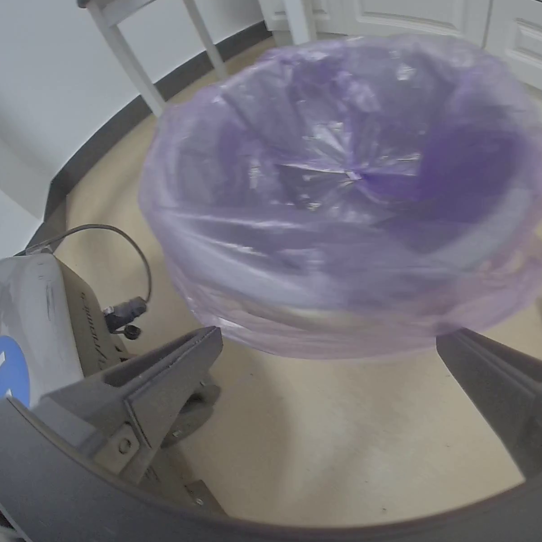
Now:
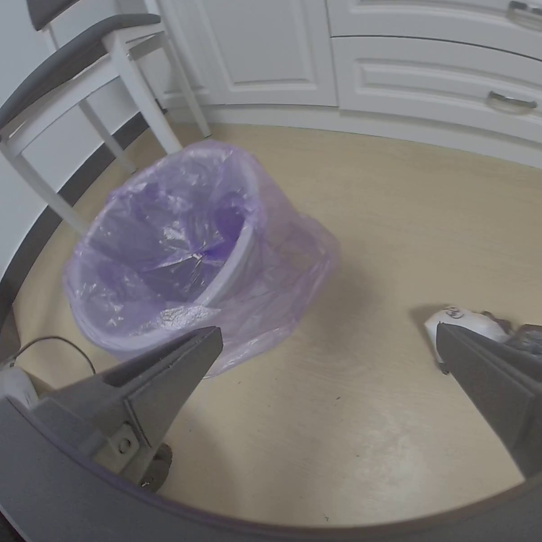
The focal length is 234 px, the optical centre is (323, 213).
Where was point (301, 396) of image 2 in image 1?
[405, 364]
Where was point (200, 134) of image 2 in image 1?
hidden
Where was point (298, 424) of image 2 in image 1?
[393, 397]
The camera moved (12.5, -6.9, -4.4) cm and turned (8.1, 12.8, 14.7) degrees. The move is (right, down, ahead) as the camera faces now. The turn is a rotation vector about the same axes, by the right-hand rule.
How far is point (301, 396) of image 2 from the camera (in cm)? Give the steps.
In image 1: (405, 364)
Lens distortion: too large to triangulate
Depth by eye ≈ 28.4 cm
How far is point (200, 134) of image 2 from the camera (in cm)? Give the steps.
In image 1: hidden, so can't triangulate
Depth by eye ≈ 78.9 cm
